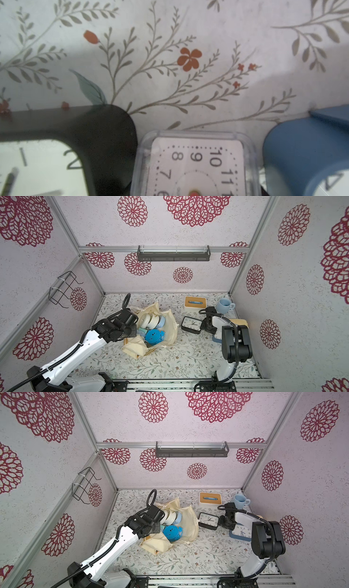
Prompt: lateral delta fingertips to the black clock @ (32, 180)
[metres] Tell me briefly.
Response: Around 0.089 metres to the left.

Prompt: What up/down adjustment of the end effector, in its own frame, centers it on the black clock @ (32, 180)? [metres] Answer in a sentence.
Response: Go 0.012 metres up.

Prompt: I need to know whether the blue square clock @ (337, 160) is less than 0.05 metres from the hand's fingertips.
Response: nope

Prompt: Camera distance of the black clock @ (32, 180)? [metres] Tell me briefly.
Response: Close to 0.086 metres.

